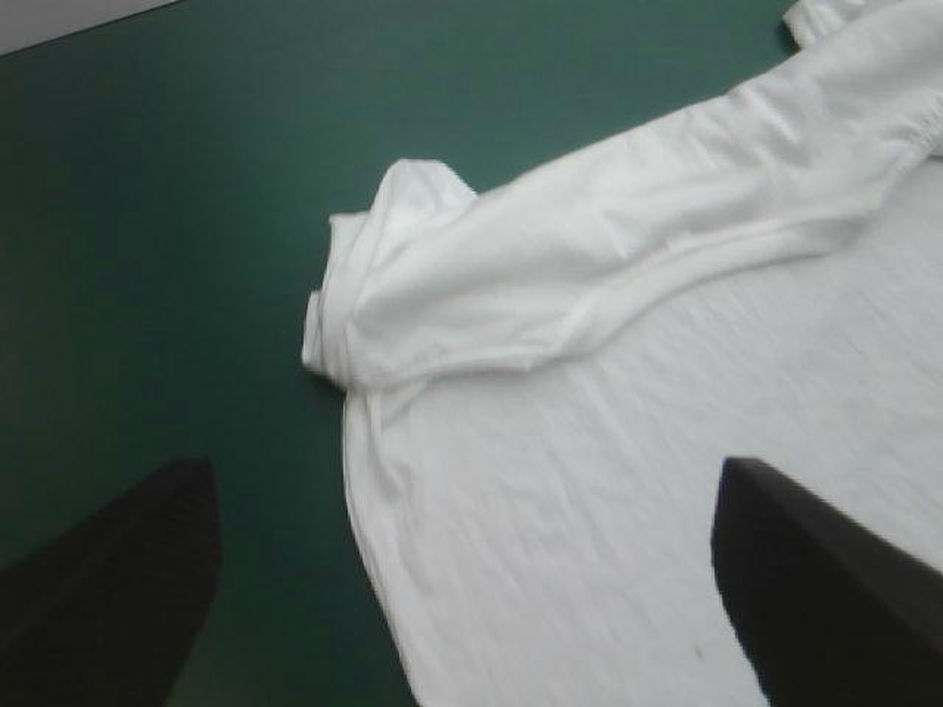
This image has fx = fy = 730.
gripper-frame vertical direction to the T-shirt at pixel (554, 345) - Down
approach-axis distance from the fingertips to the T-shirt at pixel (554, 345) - 244 mm
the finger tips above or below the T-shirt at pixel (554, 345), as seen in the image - Below
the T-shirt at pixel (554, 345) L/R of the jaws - Right
